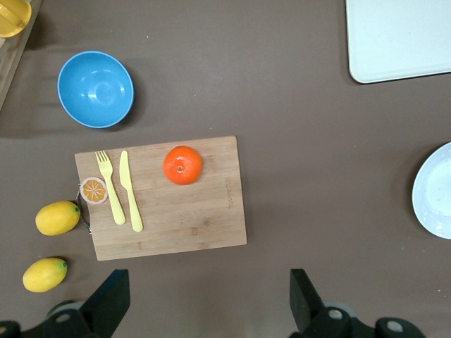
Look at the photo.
Given the cutting board located at x=199, y=215 and the orange located at x=182, y=163, the object that is smaller in reality is the orange.
With the orange located at x=182, y=163 as the reference, the plate located at x=431, y=193 lies to the right in the picture.
The cutting board located at x=199, y=215 is the target; the vertical direction the orange located at x=182, y=163 needs to travel in the image is down.
The plate located at x=431, y=193 sits, compared with the cutting board located at x=199, y=215, to the right in the photo.
